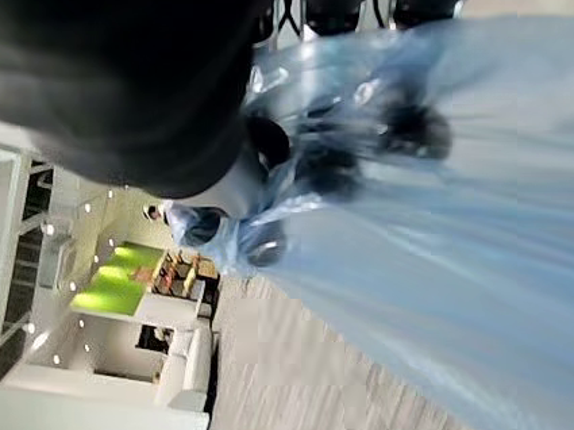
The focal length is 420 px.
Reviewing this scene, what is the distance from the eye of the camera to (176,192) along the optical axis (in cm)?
7.5

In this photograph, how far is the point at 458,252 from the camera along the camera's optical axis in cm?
9.5

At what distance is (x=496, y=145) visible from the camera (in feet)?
0.322

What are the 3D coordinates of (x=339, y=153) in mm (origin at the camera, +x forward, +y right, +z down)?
(99, 12, -14)

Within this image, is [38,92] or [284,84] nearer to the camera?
[38,92]

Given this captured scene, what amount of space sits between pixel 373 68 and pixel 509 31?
27 millimetres

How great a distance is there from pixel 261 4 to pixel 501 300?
76 millimetres

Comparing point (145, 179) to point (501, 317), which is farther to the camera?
point (501, 317)

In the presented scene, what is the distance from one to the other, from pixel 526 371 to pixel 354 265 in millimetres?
43

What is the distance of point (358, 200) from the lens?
0.094 meters

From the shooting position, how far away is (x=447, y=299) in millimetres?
98

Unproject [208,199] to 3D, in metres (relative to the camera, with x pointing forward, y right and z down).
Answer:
(0.082, -0.016, -0.003)

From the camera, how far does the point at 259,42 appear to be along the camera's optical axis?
98 millimetres

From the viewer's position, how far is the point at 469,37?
0.096 metres

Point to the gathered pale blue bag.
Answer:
(501, 246)

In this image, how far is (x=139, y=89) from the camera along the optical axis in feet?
0.167
